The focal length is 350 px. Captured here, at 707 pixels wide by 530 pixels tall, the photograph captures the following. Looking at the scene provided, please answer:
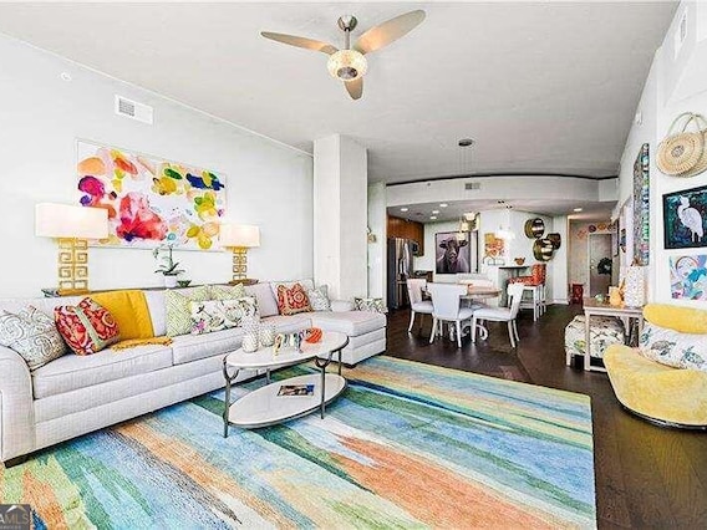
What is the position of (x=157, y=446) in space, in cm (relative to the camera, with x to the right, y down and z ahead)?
(-121, 112, 215)

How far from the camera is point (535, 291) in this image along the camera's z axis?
7163 millimetres

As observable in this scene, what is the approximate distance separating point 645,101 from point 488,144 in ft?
6.48

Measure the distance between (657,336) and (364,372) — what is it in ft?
8.06

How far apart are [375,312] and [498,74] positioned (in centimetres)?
285

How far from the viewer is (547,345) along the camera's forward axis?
480cm

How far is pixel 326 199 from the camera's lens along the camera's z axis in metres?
4.94

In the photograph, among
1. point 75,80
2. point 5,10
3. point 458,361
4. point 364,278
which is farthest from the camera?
point 364,278

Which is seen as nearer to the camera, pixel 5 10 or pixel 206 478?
pixel 206 478

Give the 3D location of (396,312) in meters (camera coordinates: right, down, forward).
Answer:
(0.97, 1.09, 7.92)

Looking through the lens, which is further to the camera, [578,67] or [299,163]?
[299,163]

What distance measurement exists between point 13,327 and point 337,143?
151 inches

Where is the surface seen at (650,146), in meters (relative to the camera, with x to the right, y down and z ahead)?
(2.73, -1.09, 3.24)

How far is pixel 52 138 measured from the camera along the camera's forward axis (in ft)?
9.73

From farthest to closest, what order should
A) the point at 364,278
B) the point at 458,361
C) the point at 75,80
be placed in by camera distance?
the point at 364,278 → the point at 458,361 → the point at 75,80

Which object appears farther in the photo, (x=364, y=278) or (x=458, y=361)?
(x=364, y=278)

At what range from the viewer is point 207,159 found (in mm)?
4137

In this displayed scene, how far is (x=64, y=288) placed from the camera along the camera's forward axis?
9.88ft

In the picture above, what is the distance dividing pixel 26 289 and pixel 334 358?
2.85 meters

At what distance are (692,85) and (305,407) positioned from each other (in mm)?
3592

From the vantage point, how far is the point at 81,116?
10.3ft

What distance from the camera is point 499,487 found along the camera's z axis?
1778 millimetres

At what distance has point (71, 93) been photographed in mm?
3071
